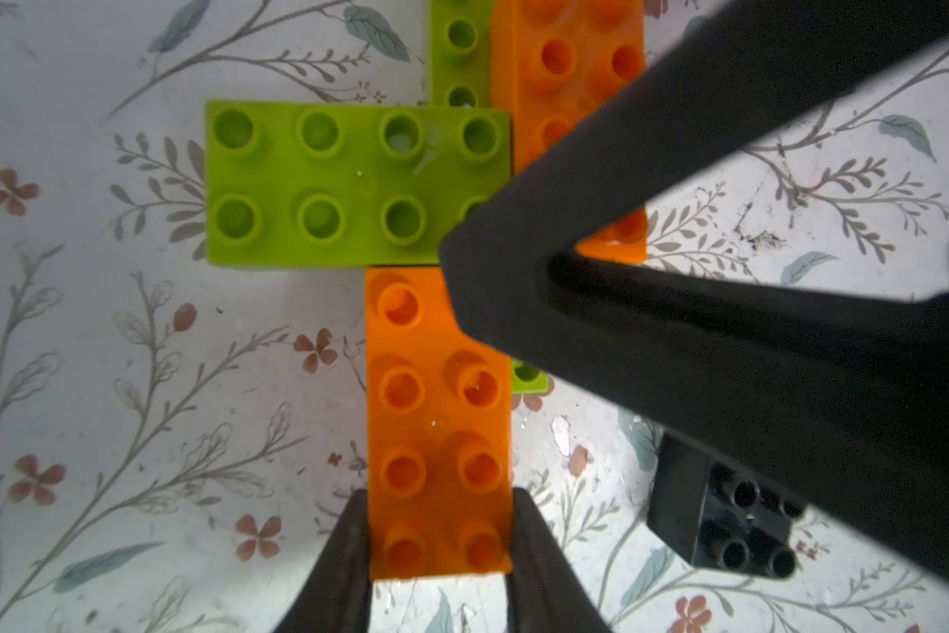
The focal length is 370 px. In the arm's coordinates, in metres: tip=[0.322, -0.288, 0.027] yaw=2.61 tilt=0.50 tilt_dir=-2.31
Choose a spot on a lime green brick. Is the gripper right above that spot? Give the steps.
Lime green brick: pixel (354, 184)
Going straight down, the gripper lands at: (445, 507)
Gap right in the image ≈ -0.021 m
Gap up in the image ≈ 0.071 m
Image right, in the arm's axes = (cos(yaw), sin(yaw)) = (cos(2.61), sin(2.61)) = (-0.862, 0.507)
Image up, in the arm's axes = (-sin(yaw), cos(yaw)) = (-0.507, -0.862)
Move = gap right * image right + gap up * image up = -0.021 * (-0.862, 0.507) + 0.071 * (-0.507, -0.862) = (-0.018, -0.072) m
New position = tip + move = (0.322, -0.288) + (-0.018, -0.072) = (0.304, -0.360) m
Distance to move = sqrt((-0.018)^2 + (-0.072)^2) = 0.074 m
Lined up (within 0.02 m)? 0.074 >= 0.02, so no
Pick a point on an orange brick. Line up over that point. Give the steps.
Orange brick: pixel (437, 417)
Going straight down, the gripper lands at: (445, 507)
Gap right in the image ≈ -0.004 m
Gap up in the image ≈ 0.027 m
Image right, in the arm's axes = (cos(yaw), sin(yaw)) = (cos(2.61), sin(2.61)) = (-0.862, 0.507)
Image up, in the arm's axes = (-sin(yaw), cos(yaw)) = (-0.507, -0.862)
Move = gap right * image right + gap up * image up = -0.004 * (-0.862, 0.507) + 0.027 * (-0.507, -0.862) = (-0.010, -0.025) m
New position = tip + move = (0.322, -0.288) + (-0.010, -0.025) = (0.312, -0.313) m
Distance to move = sqrt((-0.010)^2 + (-0.025)^2) = 0.027 m
Lined up before the move (within 0.02 m)? 0.027 >= 0.02, so no
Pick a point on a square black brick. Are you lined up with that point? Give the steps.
Square black brick: pixel (728, 521)
Going straight down, the gripper lands at: (445, 507)
Gap right in the image ≈ 0.082 m
Gap up in the image ≈ -0.010 m
Image right, in the arm's axes = (cos(yaw), sin(yaw)) = (cos(2.61), sin(2.61)) = (-0.862, 0.507)
Image up, in the arm's axes = (-sin(yaw), cos(yaw)) = (-0.507, -0.862)
Move = gap right * image right + gap up * image up = 0.082 * (-0.862, 0.507) + (-0.010) * (-0.507, -0.862) = (-0.066, 0.050) m
New position = tip + move = (0.322, -0.288) + (-0.066, 0.050) = (0.256, -0.238) m
Distance to move = sqrt((-0.066)^2 + 0.050^2) = 0.083 m
Lined up (within 0.02 m)? 0.083 >= 0.02, so no
